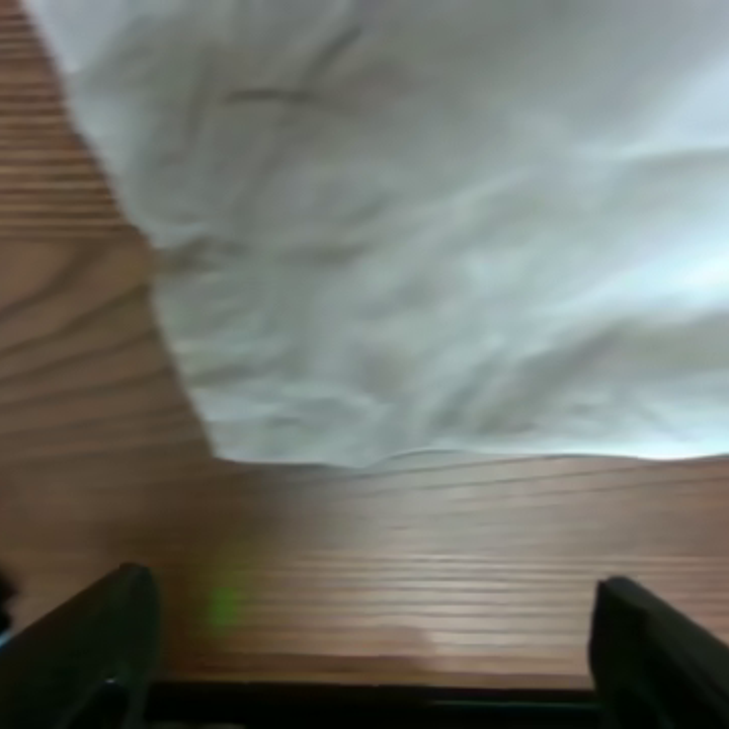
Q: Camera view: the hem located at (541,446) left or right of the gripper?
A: Hmm, right.
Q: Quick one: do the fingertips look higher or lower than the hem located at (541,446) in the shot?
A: The fingertips are lower in the shot.
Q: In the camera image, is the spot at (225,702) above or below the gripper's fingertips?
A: In the camera image, the spot at (225,702) is below the gripper's fingertips.
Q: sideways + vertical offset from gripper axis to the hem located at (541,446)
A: Move the gripper 50 millimetres to the right and 38 millimetres down.
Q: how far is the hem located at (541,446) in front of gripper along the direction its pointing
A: Roughly 99 millimetres.
